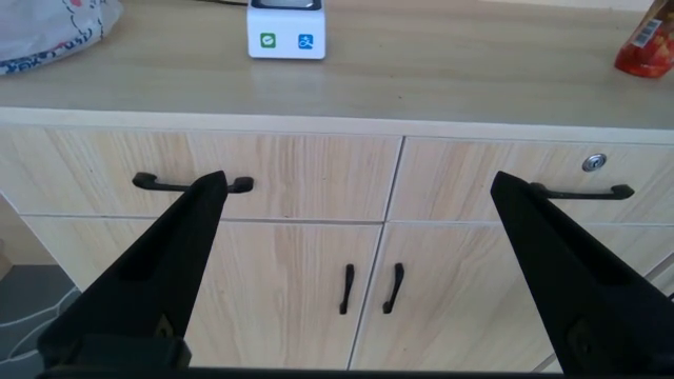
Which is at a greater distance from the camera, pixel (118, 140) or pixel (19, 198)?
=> pixel (19, 198)
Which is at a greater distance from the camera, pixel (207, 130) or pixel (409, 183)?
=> pixel (409, 183)
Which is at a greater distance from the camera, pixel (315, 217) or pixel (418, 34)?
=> pixel (418, 34)
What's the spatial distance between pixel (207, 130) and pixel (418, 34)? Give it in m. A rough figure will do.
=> 0.37 m
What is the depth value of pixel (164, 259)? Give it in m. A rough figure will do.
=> 0.09 m
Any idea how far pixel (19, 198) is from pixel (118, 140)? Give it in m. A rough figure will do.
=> 0.17 m
